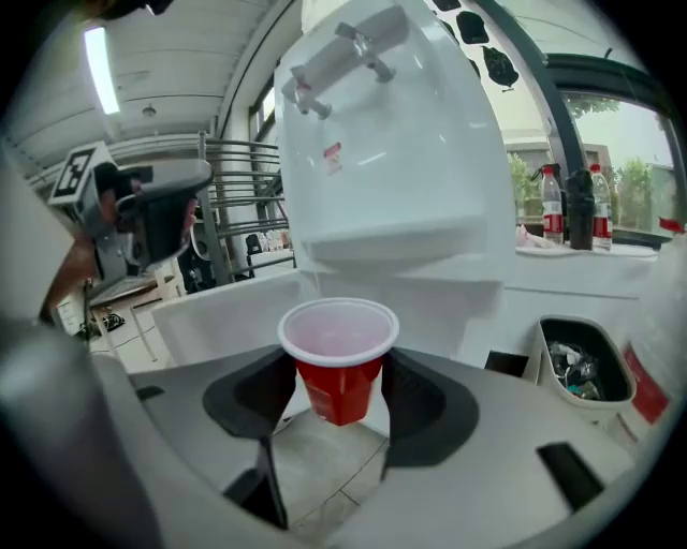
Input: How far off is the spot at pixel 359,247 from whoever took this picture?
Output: about 193 mm
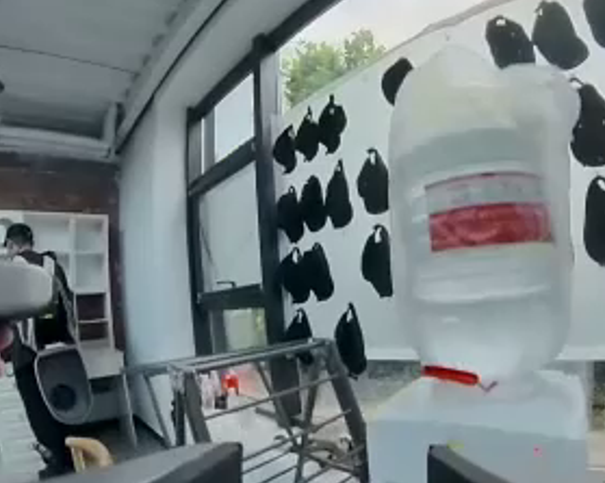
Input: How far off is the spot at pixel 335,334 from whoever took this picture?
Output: about 1346 mm
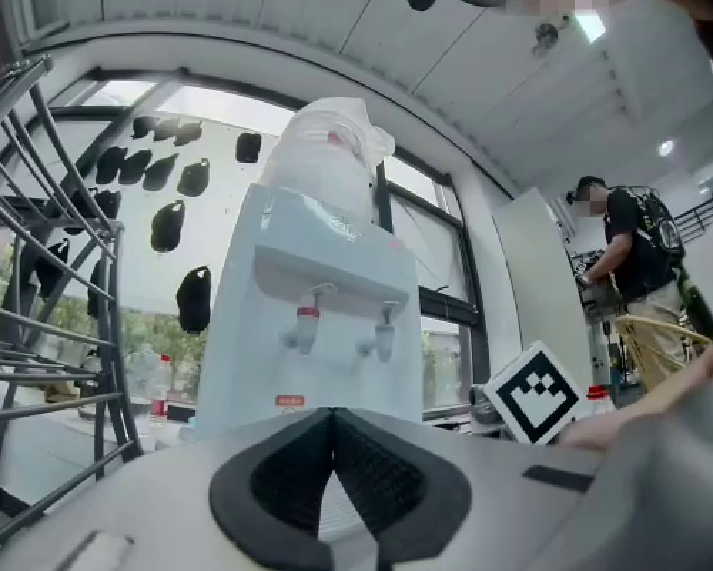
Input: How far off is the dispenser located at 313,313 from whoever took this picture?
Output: about 210 mm
